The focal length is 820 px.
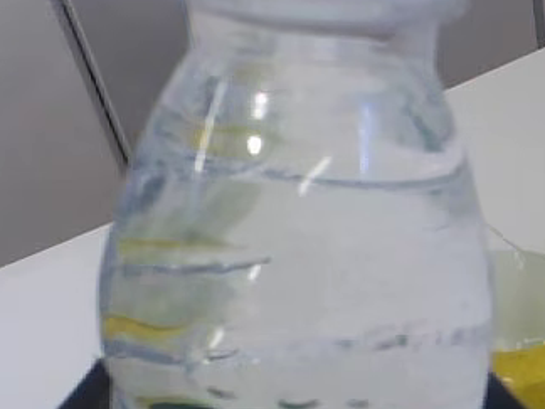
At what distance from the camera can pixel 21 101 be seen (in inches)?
54.53

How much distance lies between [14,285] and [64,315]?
107 millimetres

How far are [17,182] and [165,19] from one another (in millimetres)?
385

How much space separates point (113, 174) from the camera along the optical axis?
4.848 ft

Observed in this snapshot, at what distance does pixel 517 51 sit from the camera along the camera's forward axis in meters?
1.690

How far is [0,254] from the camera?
1.501m

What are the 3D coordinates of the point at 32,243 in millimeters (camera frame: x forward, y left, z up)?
(1504, 432, -70)

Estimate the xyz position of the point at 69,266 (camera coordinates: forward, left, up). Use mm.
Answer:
(854, 208, -64)

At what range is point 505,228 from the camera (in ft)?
2.395

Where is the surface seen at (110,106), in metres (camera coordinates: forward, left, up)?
(1.419, 0.277, 0.167)

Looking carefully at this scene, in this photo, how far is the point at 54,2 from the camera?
1.324m

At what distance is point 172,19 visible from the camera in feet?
4.521

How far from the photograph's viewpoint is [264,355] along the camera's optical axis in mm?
86

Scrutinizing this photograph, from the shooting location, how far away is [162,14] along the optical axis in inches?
53.96

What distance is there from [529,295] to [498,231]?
0.488 feet
